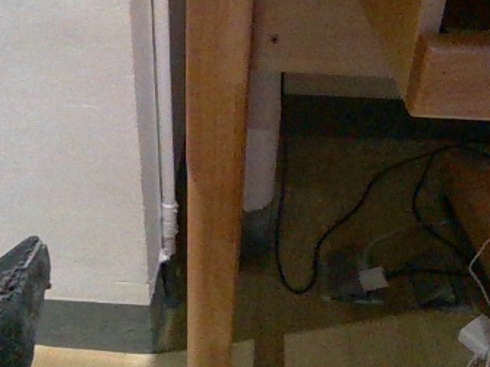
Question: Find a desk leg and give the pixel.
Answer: [217, 220]

